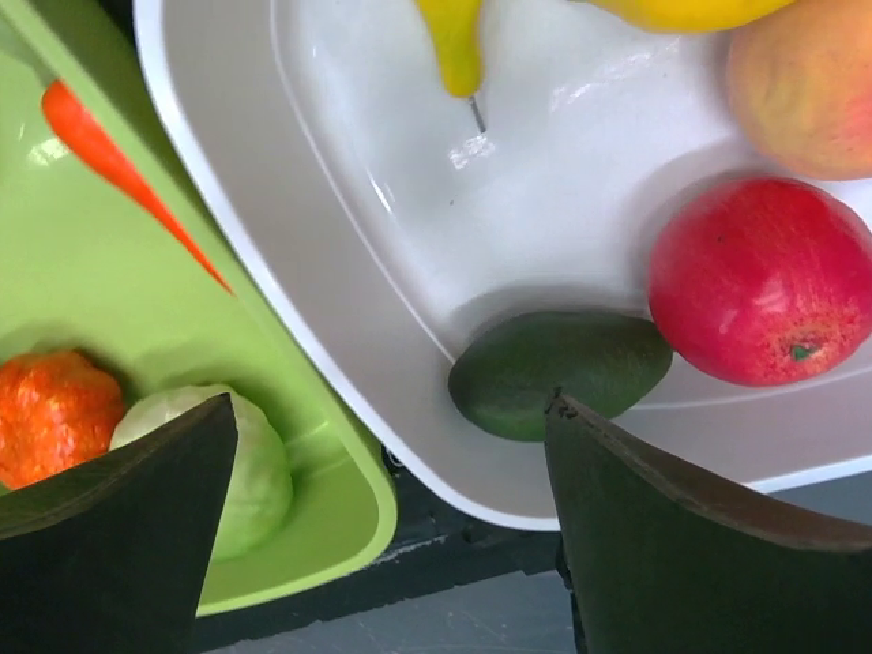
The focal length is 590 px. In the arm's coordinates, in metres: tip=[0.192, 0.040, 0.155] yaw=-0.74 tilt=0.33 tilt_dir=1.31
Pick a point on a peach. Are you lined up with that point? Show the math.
Peach: pixel (850, 71)
Going straight down, the gripper lands at: (421, 203)
Error right in the picture ≈ 0.124 m
Error up in the picture ≈ 0.069 m
Picture right, in the arm's axes = (cos(yaw), sin(yaw)) = (cos(-0.74), sin(-0.74)) = (0.738, -0.674)
Picture up, in the arm's axes = (-sin(yaw), cos(yaw)) = (0.674, 0.738)
Move = error right × picture right + error up × picture up = 0.124 × (0.738, -0.674) + 0.069 × (0.674, 0.738) = (0.138, -0.033) m
New position = tip + move = (0.192, 0.040) + (0.138, -0.033) = (0.330, 0.007) m
Distance to move = √(0.138² + (-0.033)²) = 0.142 m
Lined up (within 0.02 m)? 0.142 ≥ 0.02, so no
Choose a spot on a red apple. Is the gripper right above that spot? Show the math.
Red apple: pixel (770, 271)
Going straight down, the gripper lands at: (421, 203)
Error right in the picture ≈ 0.123 m
Error up in the picture ≈ 0.007 m (as if seen from straight overhead; perspective puts the point's pixel below the landing spot)
Picture right, in the arm's axes = (cos(yaw), sin(yaw)) = (cos(-0.74), sin(-0.74)) = (0.738, -0.674)
Picture up, in the arm's axes = (-sin(yaw), cos(yaw)) = (0.674, 0.738)
Move = error right × picture right + error up × picture up = 0.123 × (0.738, -0.674) + 0.007 × (0.674, 0.738) = (0.095, -0.078) m
New position = tip + move = (0.192, 0.040) + (0.095, -0.078) = (0.287, -0.038) m
Distance to move = √(0.095² + (-0.078)²) = 0.123 m
Lined up (within 0.02 m)? 0.123 ≥ 0.02, so no
